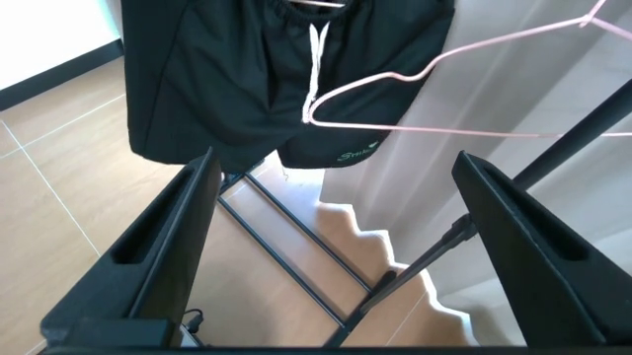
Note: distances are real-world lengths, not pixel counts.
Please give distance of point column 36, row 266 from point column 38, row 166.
approximately 16.8 inches
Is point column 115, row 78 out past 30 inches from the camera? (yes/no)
yes
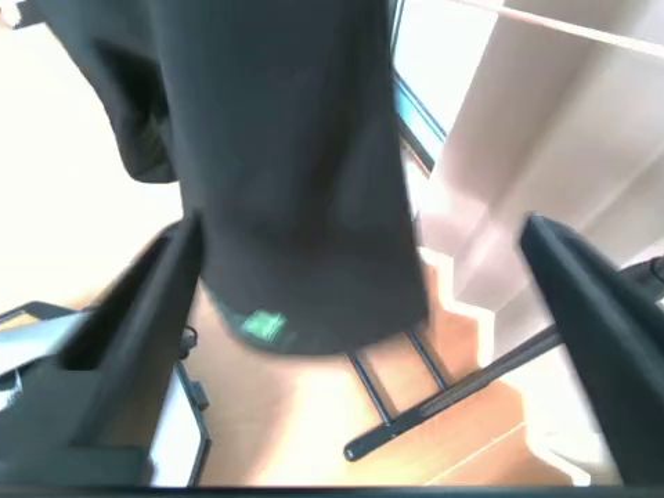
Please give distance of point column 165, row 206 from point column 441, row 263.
approximately 31.1 inches
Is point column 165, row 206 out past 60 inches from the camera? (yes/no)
no
